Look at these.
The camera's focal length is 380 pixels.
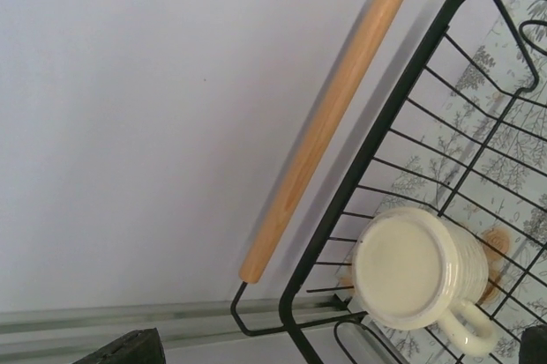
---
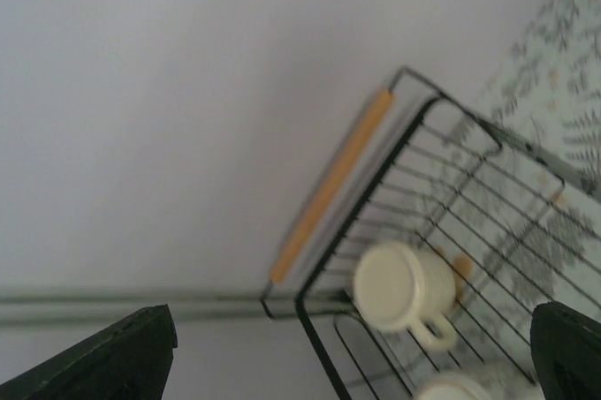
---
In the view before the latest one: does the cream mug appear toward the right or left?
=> right
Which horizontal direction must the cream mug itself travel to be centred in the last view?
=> left
